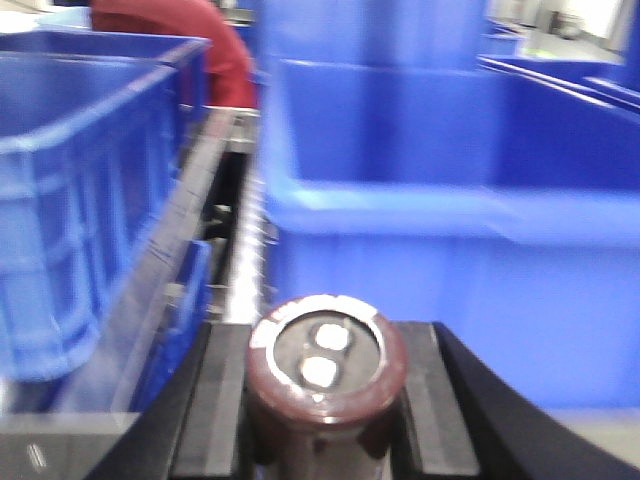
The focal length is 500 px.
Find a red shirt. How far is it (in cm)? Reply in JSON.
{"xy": [163, 17], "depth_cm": 130.7}
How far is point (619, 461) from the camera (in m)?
0.067
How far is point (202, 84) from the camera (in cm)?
104.0
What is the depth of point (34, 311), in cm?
32.3
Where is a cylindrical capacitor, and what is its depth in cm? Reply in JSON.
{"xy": [327, 359], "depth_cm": 9.0}
